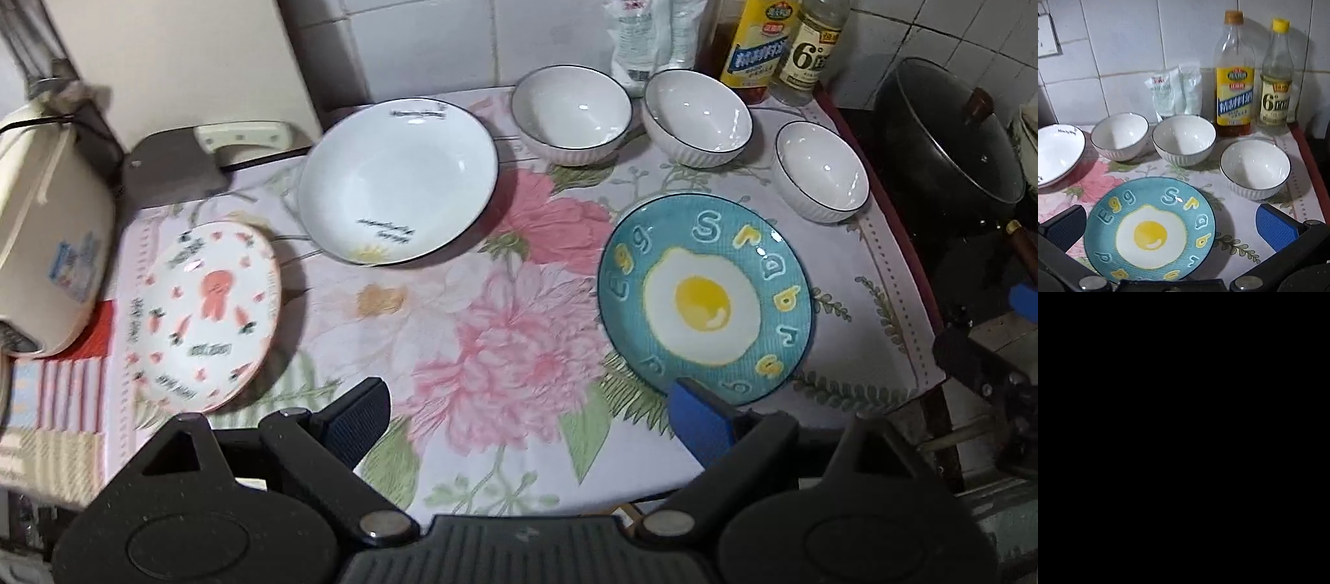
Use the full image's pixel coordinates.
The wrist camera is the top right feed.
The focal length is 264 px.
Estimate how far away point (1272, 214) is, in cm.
12.5
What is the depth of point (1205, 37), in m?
0.487
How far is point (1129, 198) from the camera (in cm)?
44.3
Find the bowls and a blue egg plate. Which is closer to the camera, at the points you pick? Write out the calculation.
Bowls: pixel (1119, 135), depth ≈ 56.7 cm
Blue egg plate: pixel (1151, 227), depth ≈ 40.5 cm
Compare the depths: 40.5 < 56.7
Closer: blue egg plate
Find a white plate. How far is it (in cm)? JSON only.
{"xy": [1044, 155], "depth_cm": 57.2}
